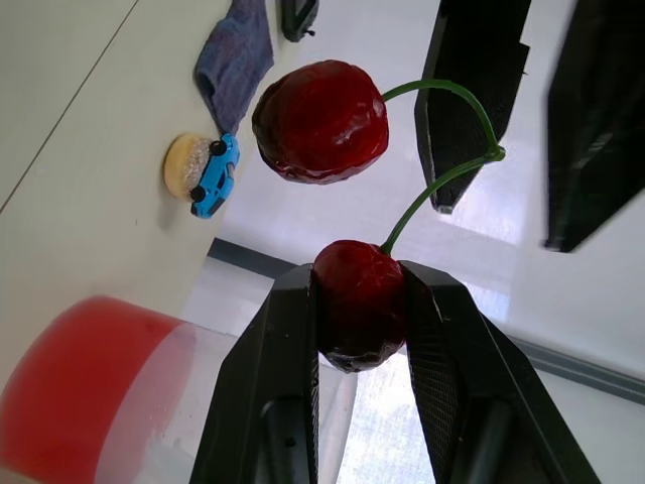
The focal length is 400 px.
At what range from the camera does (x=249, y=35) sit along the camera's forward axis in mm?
489

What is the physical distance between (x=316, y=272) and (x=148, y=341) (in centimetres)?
27.7

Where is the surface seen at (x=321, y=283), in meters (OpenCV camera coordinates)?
(0.000, 0.009, 0.089)

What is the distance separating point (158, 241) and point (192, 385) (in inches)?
8.19

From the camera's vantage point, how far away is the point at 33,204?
26.0 centimetres

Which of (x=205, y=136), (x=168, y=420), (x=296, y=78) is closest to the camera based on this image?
(x=296, y=78)

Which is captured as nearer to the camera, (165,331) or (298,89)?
(298,89)

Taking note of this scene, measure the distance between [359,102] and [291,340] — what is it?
51 mm

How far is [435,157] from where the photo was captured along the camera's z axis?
0.104 meters

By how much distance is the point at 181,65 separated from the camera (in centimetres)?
38.3

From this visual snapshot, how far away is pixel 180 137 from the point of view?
1.375 feet

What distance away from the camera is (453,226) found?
80.1 cm

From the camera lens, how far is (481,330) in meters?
0.068

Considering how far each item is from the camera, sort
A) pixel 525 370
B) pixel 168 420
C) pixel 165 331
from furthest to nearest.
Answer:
pixel 165 331, pixel 168 420, pixel 525 370

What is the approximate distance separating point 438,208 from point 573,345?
2.758ft

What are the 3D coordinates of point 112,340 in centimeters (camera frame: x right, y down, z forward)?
(-16.8, 7.7, 31.4)

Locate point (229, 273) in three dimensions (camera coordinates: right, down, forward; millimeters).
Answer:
(-183, 58, 779)

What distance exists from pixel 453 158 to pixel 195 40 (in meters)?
0.375

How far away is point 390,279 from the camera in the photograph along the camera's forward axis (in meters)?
0.087

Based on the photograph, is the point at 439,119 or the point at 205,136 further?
the point at 205,136

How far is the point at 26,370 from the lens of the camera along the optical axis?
291mm

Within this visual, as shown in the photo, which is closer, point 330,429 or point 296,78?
point 296,78

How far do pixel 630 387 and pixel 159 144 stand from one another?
0.962 m
